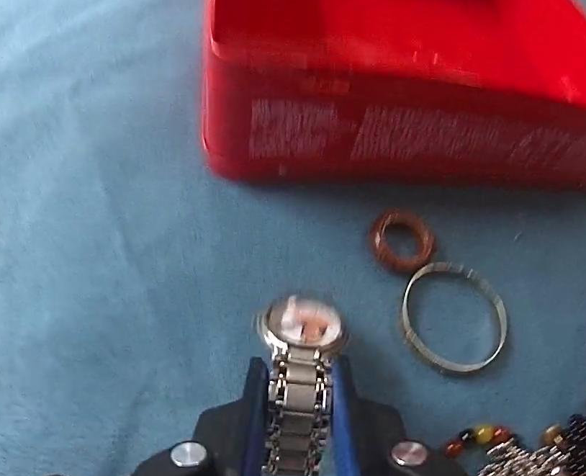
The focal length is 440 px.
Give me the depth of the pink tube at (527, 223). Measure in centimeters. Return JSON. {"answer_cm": null}
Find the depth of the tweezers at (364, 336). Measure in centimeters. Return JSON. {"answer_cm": null}
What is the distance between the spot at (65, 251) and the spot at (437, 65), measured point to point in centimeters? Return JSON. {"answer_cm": 22.1}
